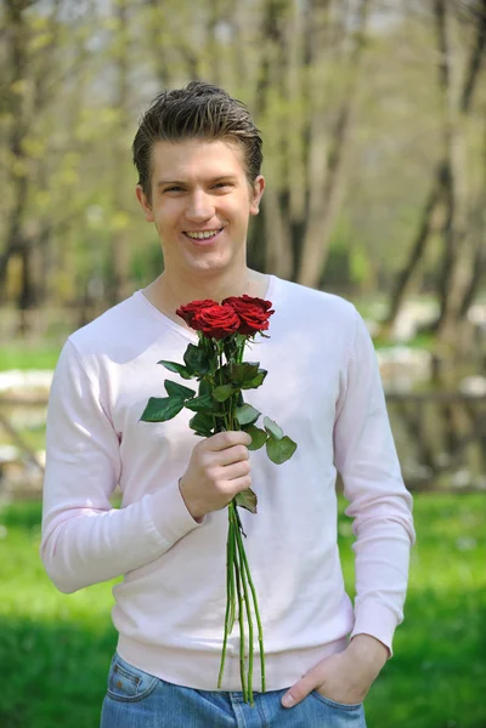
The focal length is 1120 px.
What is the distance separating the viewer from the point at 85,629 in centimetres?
599

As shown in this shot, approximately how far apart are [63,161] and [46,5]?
3701 mm

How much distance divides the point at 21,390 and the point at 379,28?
8815 mm

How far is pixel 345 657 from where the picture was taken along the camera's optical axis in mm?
2271

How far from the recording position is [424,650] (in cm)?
571

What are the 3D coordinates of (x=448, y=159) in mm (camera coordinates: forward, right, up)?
(21344, 3934, 3910)

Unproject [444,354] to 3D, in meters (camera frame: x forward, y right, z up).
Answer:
(24.75, 4.45, 0.20)

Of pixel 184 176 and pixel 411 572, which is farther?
pixel 411 572

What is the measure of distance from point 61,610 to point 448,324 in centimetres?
2131

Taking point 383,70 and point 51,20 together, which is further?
point 383,70

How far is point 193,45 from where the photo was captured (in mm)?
12945

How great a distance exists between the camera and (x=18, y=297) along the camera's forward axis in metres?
35.8

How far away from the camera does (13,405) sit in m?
10.4

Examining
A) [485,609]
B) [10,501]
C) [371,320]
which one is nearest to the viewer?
[485,609]

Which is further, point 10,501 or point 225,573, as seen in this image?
point 10,501

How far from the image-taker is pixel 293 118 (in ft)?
42.4

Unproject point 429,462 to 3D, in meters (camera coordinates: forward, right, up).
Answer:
(11.88, 1.98, -1.05)

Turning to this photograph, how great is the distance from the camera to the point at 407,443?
507 inches

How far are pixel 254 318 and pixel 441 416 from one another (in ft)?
39.2

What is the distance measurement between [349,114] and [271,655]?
48.9 ft

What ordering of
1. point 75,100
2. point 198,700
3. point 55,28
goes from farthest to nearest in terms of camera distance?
point 75,100
point 55,28
point 198,700

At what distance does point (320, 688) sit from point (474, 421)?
912 centimetres

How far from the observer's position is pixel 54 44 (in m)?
8.69
